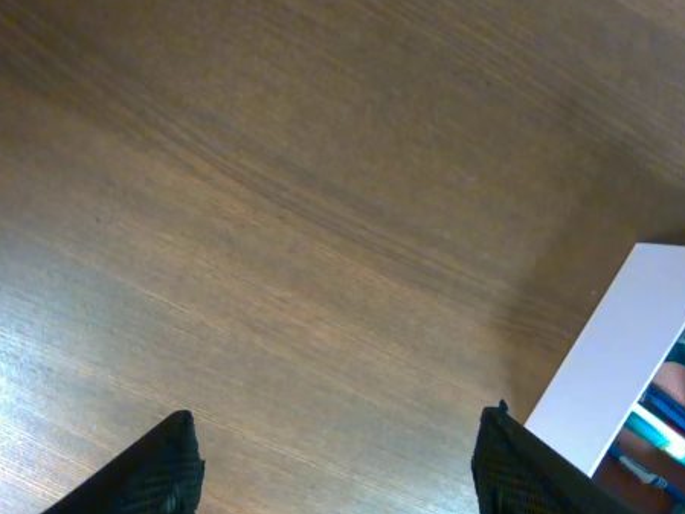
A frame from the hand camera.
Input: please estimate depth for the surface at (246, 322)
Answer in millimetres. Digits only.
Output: 391
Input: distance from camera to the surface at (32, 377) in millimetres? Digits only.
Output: 383
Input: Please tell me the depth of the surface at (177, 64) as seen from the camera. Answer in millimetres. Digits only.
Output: 374
